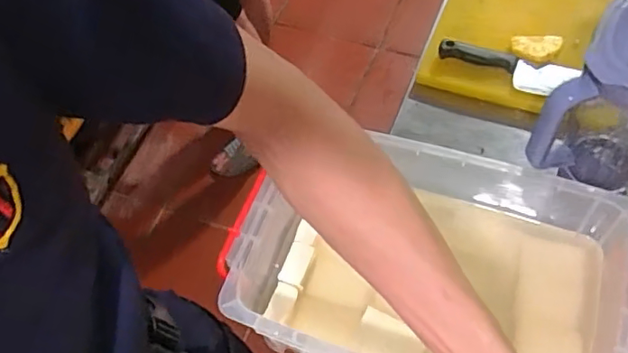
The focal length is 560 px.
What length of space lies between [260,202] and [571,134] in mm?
464

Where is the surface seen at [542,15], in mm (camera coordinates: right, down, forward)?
(369, -259, 882)

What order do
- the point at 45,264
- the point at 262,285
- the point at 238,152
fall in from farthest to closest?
the point at 238,152, the point at 262,285, the point at 45,264

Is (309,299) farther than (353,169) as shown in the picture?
Yes

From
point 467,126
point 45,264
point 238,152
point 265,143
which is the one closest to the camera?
point 45,264

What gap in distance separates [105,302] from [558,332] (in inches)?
17.77

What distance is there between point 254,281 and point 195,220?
1.167 metres

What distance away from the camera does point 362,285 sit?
0.628 m

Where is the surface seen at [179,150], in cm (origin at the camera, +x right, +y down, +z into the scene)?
(-42.7, -8.1, 183.0)

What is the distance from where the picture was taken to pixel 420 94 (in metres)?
0.850

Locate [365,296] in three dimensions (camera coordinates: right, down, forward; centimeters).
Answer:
(6.0, 13.7, 62.4)

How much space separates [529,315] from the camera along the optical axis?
0.595m

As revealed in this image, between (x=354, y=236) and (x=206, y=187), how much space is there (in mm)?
1416

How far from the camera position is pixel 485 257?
0.637m

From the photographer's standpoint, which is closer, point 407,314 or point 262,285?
point 407,314

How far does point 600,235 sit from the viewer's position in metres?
0.592

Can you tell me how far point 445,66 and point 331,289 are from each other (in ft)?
1.333

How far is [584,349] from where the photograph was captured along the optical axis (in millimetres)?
553

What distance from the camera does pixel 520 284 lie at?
2.010ft

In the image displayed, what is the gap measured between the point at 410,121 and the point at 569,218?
0.936 feet

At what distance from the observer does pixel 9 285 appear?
0.297 metres

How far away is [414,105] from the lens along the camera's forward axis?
2.749ft

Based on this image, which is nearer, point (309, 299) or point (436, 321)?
point (436, 321)
